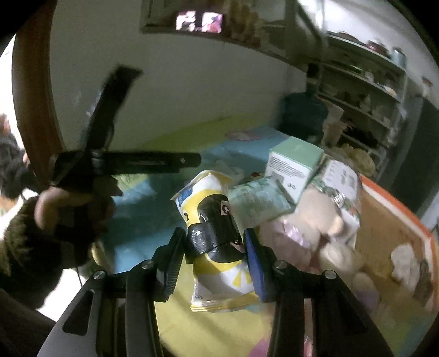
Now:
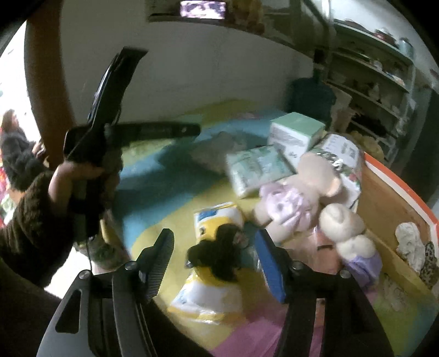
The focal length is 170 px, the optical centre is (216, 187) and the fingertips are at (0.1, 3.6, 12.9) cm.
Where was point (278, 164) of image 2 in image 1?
[278, 198]
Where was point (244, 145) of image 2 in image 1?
[242, 175]
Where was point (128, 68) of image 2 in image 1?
[121, 88]
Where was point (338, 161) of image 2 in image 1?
[340, 196]
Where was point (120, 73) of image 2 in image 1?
[112, 95]
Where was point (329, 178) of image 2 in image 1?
[331, 216]
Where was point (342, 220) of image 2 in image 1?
[342, 261]
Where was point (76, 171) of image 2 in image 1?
[62, 198]
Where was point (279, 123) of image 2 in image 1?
[278, 153]
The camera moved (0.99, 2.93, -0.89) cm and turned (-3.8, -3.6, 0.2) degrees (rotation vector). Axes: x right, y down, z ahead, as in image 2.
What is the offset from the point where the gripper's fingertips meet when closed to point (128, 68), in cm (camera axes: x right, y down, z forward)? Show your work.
Same point in image 1: (121, 88)
Lens distortion: too large to triangulate
Depth ≈ 12.7 cm
Right of the camera ≈ -9.2 cm
Down from the camera ≈ -12.5 cm
From the fingertips = (right, down, depth) − fingertips = (-9.2, -12.5, 12.7) − (0.1, 3.6, 12.9) = (-9.3, -16.1, -0.2) cm
Is that point where the fingertips would close? no
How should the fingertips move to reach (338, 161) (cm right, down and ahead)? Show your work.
Same point in image 1: (340, 196)
Lens distortion: too large to triangulate
Depth ≈ 16.3 cm
Right of the camera ≈ 14.7 cm
Down from the camera ≈ -3.1 cm
From the fingertips = (right, down, depth) − fingertips = (14.7, -3.1, 16.3) − (0.1, 3.6, 12.9) = (14.6, -6.7, 3.4) cm
Is that point where the fingertips would close? no
